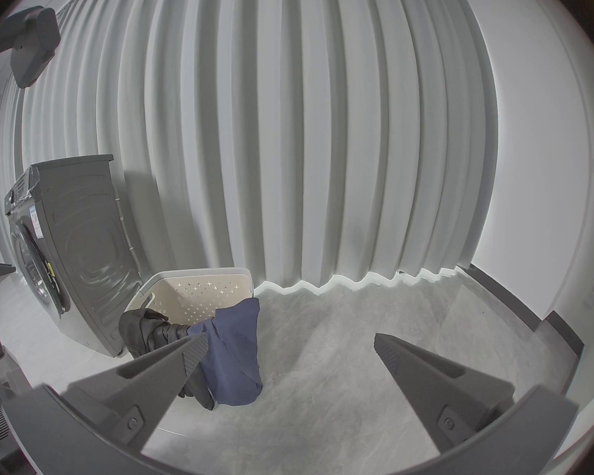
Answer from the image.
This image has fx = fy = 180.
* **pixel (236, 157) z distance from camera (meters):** 0.723
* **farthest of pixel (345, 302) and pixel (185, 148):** pixel (345, 302)
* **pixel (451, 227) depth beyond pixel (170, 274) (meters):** 0.402
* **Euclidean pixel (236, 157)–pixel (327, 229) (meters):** 0.538
